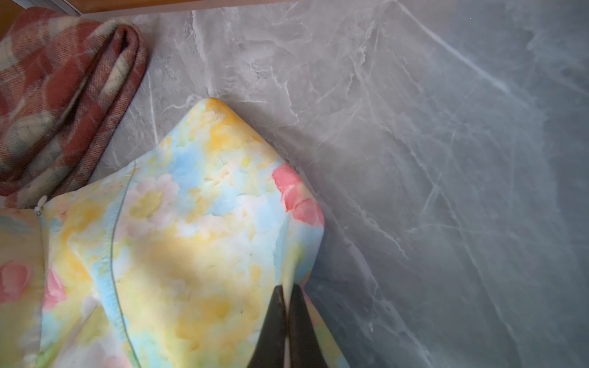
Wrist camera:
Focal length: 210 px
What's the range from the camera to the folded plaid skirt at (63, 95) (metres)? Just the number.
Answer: 0.202
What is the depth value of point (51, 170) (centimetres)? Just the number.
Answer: 20.5
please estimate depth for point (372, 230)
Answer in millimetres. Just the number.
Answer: 122
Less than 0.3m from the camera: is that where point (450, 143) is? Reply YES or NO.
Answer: YES
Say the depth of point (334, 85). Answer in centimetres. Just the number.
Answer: 15.4
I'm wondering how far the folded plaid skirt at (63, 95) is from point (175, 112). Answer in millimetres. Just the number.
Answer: 109
